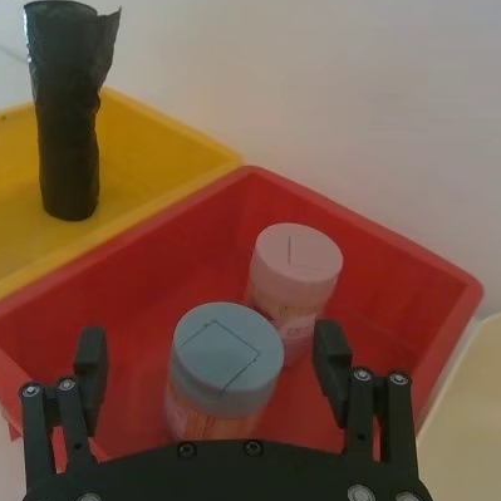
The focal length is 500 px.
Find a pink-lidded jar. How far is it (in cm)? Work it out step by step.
Position in the image: (296, 263)
Opposite edges: (248, 277), (324, 305)
Apparent size = sqrt((324 - 248)^2 + (305 - 277)^2) = 81 px
Real size: about 4.5 cm
Depth = focal length * real size / apparent size = 500 * 4.5 / 81 = 27.8 cm
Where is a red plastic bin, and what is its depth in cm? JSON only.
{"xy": [403, 304], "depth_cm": 32.7}
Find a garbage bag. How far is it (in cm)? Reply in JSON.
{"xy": [70, 38], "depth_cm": 30.9}
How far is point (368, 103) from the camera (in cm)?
37.5
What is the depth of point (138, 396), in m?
0.29
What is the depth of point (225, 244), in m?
0.39
